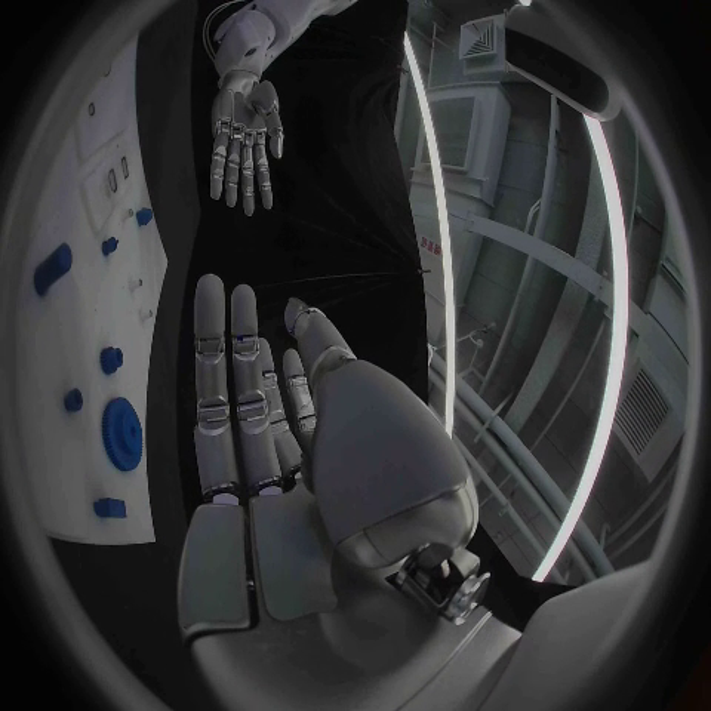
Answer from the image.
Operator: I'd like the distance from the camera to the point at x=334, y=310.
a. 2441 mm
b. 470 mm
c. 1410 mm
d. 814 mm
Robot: d. 814 mm
